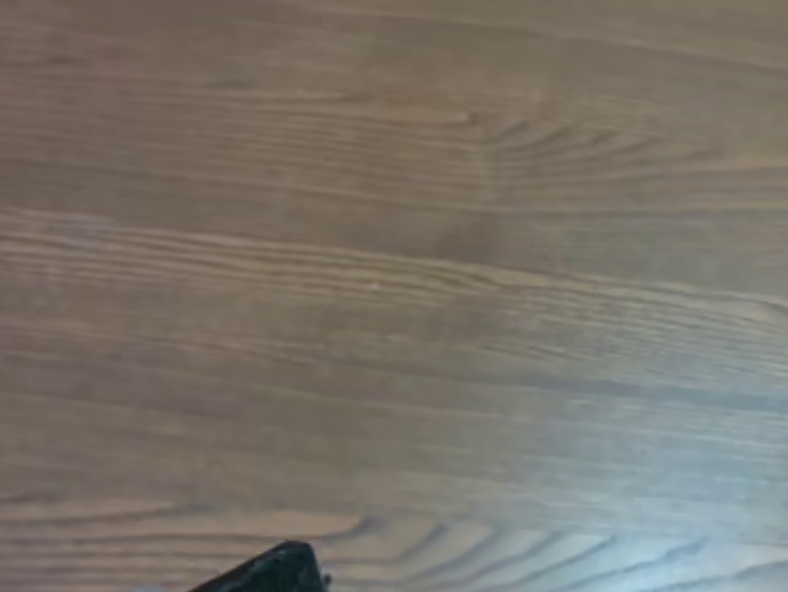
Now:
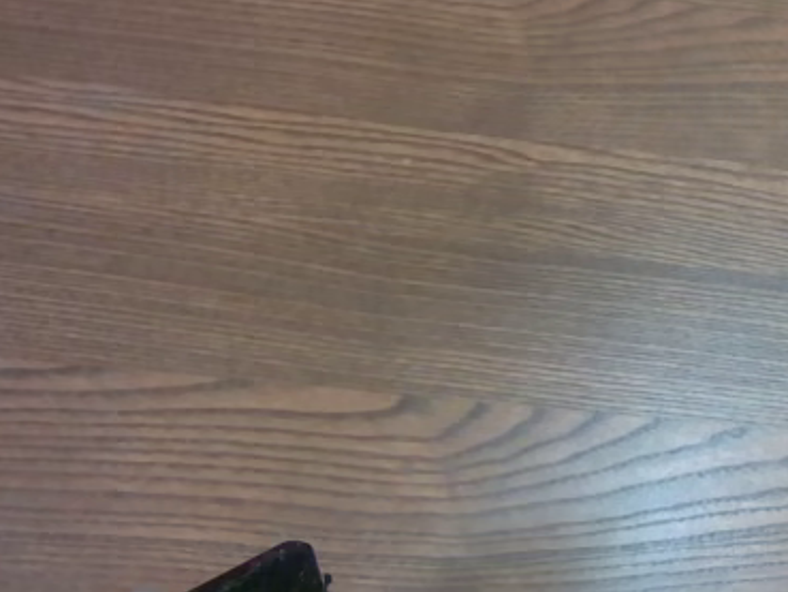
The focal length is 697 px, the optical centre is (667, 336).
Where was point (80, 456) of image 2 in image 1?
[25, 589]
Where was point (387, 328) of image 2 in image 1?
[350, 450]
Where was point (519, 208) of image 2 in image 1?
[483, 331]
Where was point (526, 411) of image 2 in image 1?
[485, 531]
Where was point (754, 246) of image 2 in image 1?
[707, 365]
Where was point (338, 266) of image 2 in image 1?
[304, 389]
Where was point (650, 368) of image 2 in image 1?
[607, 486]
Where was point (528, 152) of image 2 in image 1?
[492, 277]
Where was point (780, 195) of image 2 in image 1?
[731, 316]
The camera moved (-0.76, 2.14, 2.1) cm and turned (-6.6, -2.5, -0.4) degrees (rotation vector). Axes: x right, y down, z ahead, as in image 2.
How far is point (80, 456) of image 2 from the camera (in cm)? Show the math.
Same point in image 1: (25, 589)
Lens distortion: too large to triangulate
Estimated depth ≈ 33.8 cm
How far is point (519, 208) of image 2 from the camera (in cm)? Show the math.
Same point in image 1: (483, 331)
Lens distortion: small
Corrected for the turn = (483, 331) rotated by (6.6, 2.5, 0.4) degrees = (514, 250)
Shift in y = 250 - 208 = 42 px
Pixels from centre = 250 - 336 = -86 px
Depth = (focal length · move down - pixels from centre · move ahead) / shift = (697 · 2.14 - (-86) · 2.1) / 42 = (1491.58 - (-180.6)) / 42 = 1672.18 / 42 = 39.8 cm
